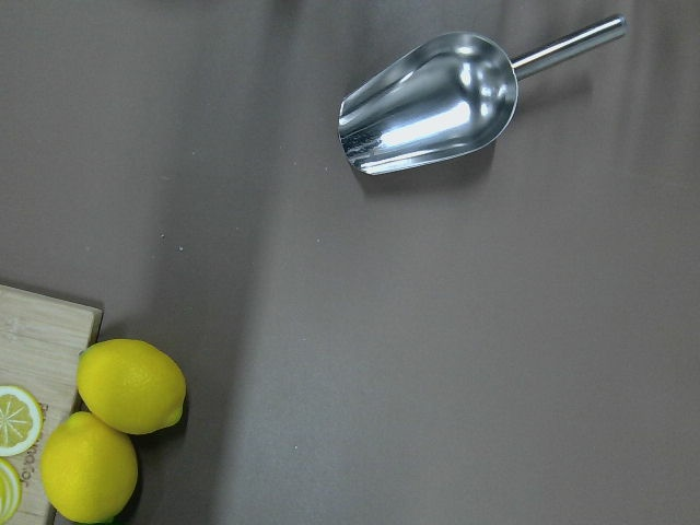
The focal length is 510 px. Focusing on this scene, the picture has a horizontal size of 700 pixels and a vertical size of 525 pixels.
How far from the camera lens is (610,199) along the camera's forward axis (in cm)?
45.1

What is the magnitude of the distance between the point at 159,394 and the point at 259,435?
0.325 feet

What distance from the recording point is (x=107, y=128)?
438 millimetres

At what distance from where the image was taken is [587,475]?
0.45 metres

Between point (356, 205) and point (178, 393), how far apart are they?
0.698 feet

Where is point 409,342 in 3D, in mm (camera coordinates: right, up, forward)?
(51, -72, 444)

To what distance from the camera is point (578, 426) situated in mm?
449

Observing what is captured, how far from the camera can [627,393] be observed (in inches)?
17.74

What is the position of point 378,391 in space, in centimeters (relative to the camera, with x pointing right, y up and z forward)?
(2.4, -11.4, 44.3)

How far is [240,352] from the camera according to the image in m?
0.44

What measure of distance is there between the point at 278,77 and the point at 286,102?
0.075ft

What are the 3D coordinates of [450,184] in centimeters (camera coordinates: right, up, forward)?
(8.7, 6.8, 44.7)

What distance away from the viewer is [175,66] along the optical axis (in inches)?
17.31

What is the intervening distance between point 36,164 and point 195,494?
317mm

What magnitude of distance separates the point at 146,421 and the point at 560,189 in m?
0.40

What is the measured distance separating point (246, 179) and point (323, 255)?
9.4 cm

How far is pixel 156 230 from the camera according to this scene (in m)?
0.44

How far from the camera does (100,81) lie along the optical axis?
438 mm
